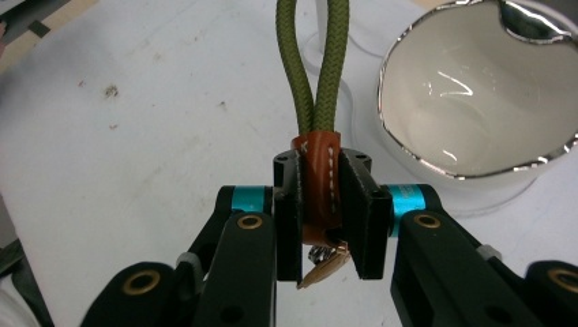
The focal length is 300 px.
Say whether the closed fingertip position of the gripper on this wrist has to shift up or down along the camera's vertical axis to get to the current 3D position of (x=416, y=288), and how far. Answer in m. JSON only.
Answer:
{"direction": "down", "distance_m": 0.021}

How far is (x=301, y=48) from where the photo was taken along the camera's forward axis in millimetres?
345

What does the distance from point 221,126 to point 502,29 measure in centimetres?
25.6

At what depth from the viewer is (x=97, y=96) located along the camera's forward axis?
37.4cm

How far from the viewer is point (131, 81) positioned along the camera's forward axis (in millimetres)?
373

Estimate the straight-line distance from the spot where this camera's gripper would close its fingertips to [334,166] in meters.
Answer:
0.012

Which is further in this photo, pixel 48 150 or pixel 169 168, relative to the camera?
pixel 48 150

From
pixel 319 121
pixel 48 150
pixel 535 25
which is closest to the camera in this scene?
pixel 319 121

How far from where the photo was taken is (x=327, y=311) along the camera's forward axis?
241 millimetres

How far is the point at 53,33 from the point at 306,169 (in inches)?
20.72

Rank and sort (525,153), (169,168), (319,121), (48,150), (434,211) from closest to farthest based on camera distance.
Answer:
(434,211) → (319,121) → (525,153) → (169,168) → (48,150)

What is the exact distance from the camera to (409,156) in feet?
0.677

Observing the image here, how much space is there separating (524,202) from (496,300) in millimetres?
259

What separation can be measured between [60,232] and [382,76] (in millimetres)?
348

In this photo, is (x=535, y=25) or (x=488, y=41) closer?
(x=535, y=25)

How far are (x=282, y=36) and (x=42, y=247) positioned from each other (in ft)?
1.131

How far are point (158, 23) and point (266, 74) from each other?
7.51 inches

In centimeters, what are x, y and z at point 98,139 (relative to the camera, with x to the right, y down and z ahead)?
(-22.3, -2.8, 34.6)

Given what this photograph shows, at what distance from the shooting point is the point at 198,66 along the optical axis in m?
0.363

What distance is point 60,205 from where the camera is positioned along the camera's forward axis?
0.321 m

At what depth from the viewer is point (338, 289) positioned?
9.67 inches

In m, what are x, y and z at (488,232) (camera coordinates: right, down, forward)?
(0.166, 0.058, 0.244)

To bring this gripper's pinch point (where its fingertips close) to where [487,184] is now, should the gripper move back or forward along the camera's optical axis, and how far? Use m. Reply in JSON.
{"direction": "forward", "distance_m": 0.082}

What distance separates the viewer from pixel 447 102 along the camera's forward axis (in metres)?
0.269

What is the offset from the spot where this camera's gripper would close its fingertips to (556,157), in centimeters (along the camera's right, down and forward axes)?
(14.6, -1.0, 5.7)

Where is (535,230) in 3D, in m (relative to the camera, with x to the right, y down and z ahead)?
(0.201, 0.055, 0.239)

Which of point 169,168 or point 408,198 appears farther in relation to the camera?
point 169,168
